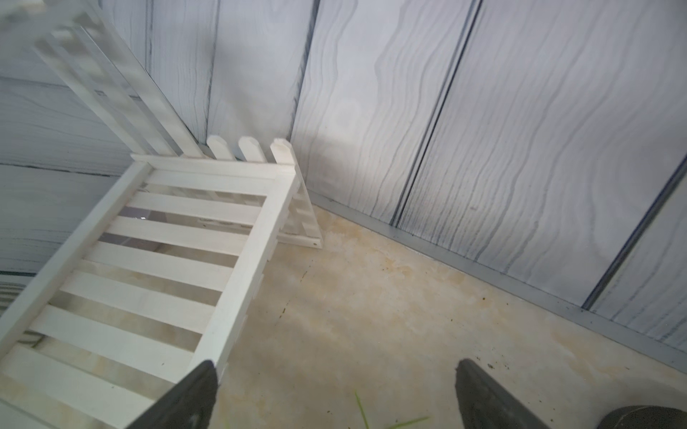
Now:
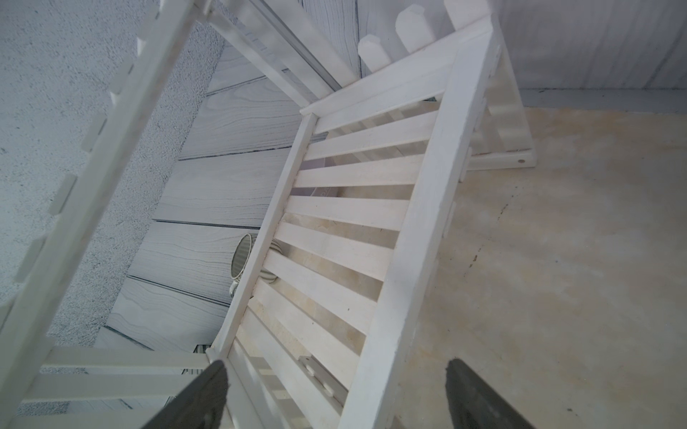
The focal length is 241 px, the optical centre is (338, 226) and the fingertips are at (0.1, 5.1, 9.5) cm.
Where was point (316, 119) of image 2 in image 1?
[150, 169]
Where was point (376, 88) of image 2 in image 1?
[218, 170]
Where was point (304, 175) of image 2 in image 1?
[123, 222]
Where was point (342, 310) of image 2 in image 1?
[155, 366]
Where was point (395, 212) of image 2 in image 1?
[221, 276]
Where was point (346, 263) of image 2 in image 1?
[164, 318]
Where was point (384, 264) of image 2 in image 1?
[205, 319]
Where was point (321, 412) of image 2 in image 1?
out of view
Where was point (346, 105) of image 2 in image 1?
[188, 171]
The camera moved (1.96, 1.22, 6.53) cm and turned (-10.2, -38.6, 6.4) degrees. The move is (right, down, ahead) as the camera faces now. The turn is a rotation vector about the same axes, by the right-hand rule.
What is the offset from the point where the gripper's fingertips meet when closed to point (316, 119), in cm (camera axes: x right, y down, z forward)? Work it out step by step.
Same point in image 1: (150, 169)
Lens distortion: small, but non-square pixels can throw off triangulation
Depth: about 25.7 cm
Right of the camera: about -2.4 cm
Down from the camera: about -10.7 cm
From the fingertips = (right, down, depth) - fingertips = (-2.4, -10.7, 25.7) - (0.1, 5.1, 9.5) = (-2.5, -15.8, 16.2) cm
Is that point where the fingertips would close? no
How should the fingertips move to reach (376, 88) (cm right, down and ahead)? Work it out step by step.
Same point in image 1: (218, 170)
Lens distortion: small, but non-square pixels can throw off triangulation
Depth: about 18.6 cm
Right of the camera: about 3.0 cm
Down from the camera: about -10.0 cm
From the fingertips = (right, down, depth) - fingertips = (3.0, -10.0, 18.6) - (0.1, 5.1, 9.5) = (2.9, -15.1, 9.1) cm
Is that point where the fingertips would close? no
